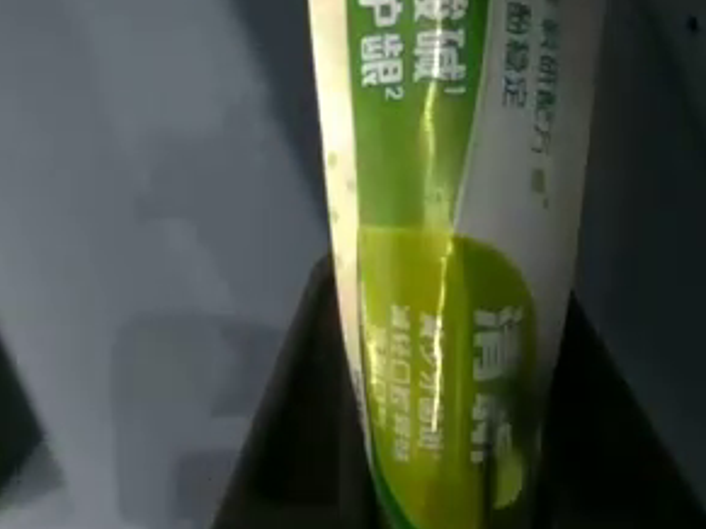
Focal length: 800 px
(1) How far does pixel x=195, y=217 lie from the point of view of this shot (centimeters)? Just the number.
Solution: 22
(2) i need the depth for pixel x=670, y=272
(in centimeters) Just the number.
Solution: 27
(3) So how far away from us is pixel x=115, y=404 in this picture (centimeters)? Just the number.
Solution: 20
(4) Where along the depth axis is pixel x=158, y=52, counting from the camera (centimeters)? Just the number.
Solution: 23
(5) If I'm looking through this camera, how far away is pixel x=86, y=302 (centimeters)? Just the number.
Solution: 20
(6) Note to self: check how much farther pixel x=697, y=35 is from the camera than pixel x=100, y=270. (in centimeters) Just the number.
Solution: 7
